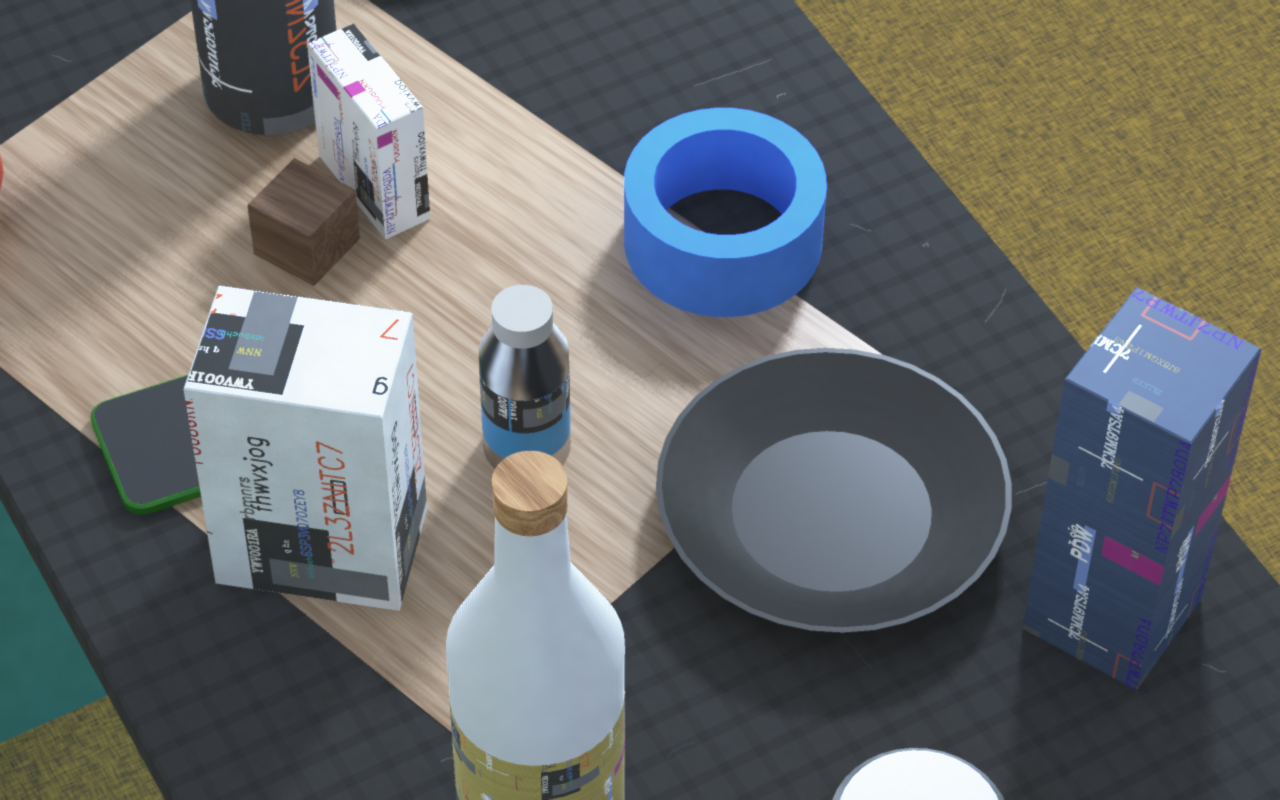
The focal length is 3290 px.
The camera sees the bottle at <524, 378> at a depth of 162 cm.
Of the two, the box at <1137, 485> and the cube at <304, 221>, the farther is the cube.
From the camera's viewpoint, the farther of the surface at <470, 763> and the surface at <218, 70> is the surface at <218, 70>.
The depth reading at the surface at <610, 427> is 171 cm.
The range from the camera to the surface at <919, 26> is 318 cm.
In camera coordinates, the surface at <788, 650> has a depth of 162 cm.
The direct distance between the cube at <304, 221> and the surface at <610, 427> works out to 20 cm.
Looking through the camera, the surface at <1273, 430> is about 287 cm away.
